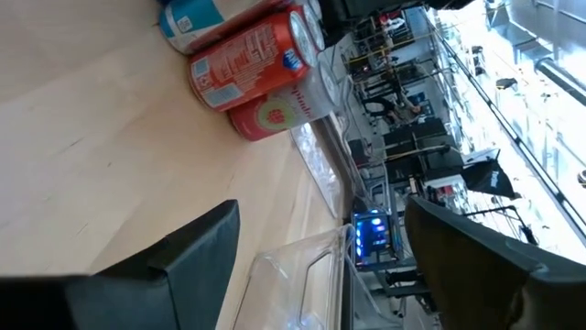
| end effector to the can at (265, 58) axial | 18.4 centimeters |
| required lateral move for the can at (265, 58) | left |
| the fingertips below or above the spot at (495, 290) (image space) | above |
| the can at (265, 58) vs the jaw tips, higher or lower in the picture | higher |
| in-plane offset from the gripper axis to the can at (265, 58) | 3.4 centimeters to the left / 5.0 centimeters up |
